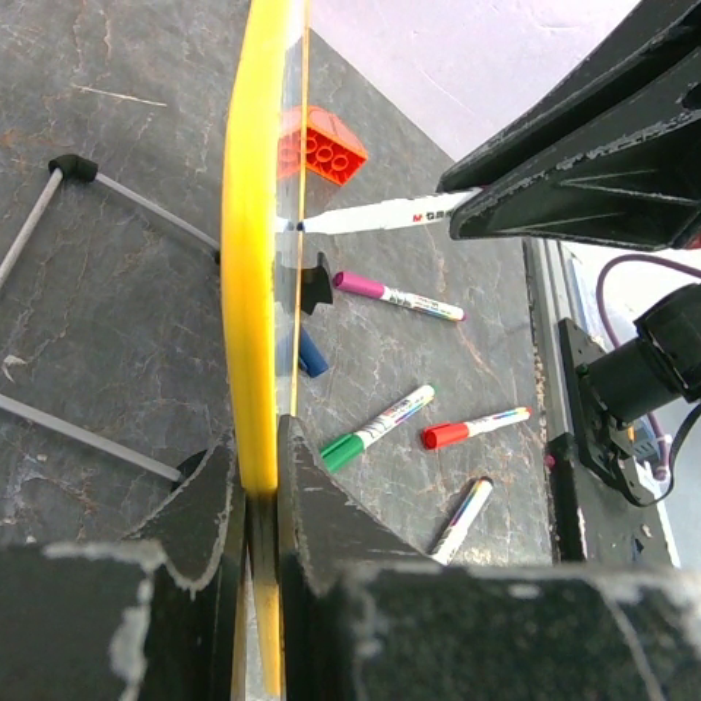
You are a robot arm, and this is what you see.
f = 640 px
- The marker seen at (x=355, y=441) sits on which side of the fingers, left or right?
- right
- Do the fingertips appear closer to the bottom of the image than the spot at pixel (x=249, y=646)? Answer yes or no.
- no
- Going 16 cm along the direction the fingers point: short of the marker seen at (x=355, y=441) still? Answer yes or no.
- no
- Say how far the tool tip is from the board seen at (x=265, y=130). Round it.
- 0.08 m
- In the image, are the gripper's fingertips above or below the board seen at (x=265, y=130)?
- below
